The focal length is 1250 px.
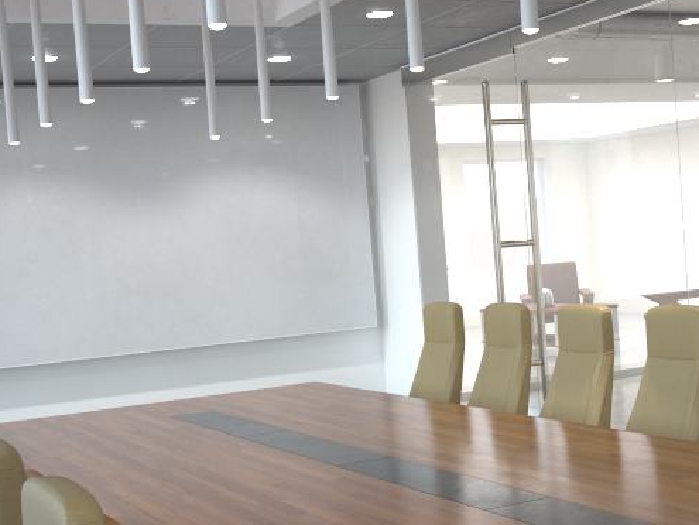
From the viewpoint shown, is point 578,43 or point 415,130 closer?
point 578,43

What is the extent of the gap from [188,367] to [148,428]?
17.3 feet

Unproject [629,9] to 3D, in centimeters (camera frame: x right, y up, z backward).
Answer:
(200, 181, -891)

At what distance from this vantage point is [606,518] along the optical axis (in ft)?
12.7

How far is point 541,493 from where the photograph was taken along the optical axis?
434 centimetres

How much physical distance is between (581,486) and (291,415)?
2876 millimetres

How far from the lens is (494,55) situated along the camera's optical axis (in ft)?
34.8

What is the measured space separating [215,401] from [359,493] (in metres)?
3.52

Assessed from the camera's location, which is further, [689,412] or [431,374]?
[431,374]

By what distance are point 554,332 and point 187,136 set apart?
4.16 m

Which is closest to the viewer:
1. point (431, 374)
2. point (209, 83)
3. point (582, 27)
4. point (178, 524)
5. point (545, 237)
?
point (178, 524)

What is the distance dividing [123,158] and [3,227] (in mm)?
1259

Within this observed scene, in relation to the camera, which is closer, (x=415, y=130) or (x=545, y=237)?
(x=545, y=237)

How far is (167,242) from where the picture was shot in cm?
1200

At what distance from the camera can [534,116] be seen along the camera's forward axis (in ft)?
33.3

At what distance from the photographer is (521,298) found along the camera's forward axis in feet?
34.6

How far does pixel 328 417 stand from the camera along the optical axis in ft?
22.4

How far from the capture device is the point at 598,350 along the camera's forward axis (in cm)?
659

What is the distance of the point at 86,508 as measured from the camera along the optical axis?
2.24 m

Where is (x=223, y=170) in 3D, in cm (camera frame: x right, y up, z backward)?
(-120, 88, -1225)

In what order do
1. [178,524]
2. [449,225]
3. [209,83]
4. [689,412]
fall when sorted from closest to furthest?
1. [178,524]
2. [689,412]
3. [209,83]
4. [449,225]

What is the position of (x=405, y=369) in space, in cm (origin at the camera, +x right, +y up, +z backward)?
(58, -108, -1269)

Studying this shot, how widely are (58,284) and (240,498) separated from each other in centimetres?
722
